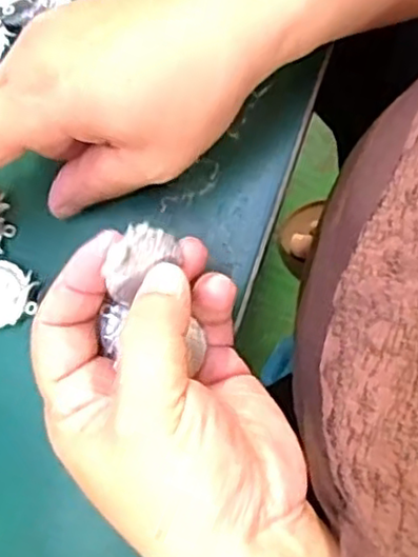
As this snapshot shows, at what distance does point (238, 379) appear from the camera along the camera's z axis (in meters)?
0.263

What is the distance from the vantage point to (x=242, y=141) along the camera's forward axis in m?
0.296

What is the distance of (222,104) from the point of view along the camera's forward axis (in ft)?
0.791

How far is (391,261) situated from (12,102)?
12.9cm

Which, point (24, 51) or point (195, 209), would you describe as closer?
point (24, 51)

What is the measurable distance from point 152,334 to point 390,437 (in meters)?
0.077

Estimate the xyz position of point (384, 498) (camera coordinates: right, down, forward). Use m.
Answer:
(0.048, 0.060, 0.194)

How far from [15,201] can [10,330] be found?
54 millimetres

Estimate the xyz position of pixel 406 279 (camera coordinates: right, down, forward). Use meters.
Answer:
(0.059, 0.000, 0.207)

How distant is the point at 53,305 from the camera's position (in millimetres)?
245

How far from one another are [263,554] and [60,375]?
8.8 centimetres

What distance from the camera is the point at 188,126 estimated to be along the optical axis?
240 mm

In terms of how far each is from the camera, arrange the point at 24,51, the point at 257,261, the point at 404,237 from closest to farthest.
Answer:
the point at 404,237
the point at 24,51
the point at 257,261

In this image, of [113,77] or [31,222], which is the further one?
[31,222]

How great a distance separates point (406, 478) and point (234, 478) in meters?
0.054

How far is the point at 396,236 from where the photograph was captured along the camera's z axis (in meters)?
0.213

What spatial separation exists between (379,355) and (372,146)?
0.157 metres

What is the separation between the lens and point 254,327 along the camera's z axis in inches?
41.19

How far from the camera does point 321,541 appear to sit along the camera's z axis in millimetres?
237

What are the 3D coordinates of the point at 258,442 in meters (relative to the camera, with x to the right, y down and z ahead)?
(0.017, 0.054, 0.237)

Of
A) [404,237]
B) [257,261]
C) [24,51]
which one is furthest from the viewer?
[257,261]

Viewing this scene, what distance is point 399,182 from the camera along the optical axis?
0.226 metres
